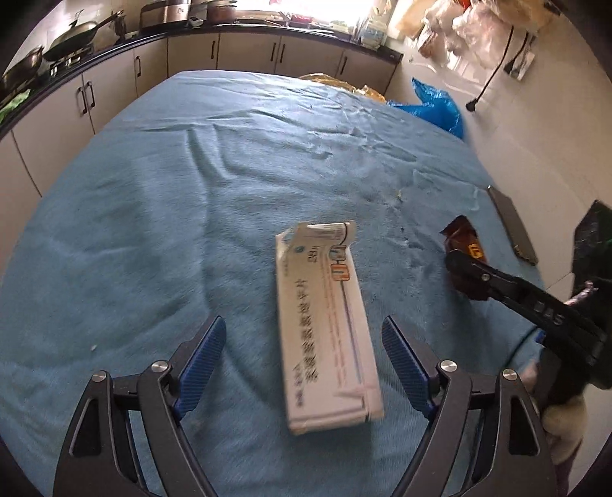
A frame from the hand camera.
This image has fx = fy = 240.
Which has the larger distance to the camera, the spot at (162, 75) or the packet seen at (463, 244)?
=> The spot at (162, 75)
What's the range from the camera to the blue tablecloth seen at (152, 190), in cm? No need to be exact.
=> 16cm
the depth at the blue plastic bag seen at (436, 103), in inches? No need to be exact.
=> 24in
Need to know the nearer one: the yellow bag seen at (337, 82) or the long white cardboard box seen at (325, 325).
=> The long white cardboard box
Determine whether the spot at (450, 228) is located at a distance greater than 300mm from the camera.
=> No
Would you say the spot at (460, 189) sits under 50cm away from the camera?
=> Yes
